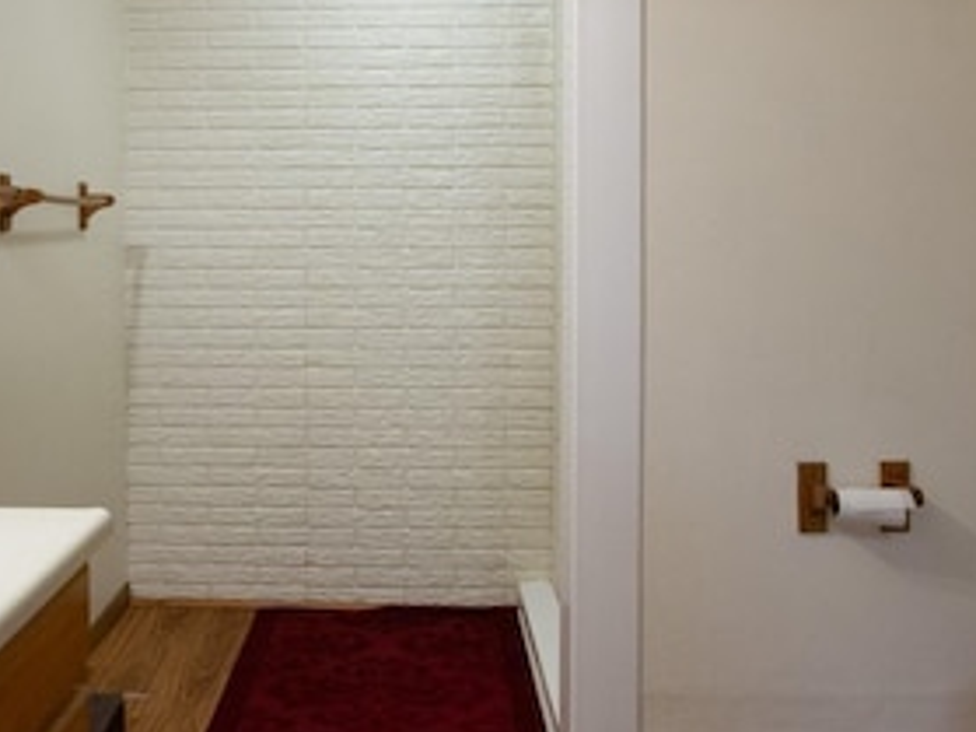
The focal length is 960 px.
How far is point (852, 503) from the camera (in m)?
1.735
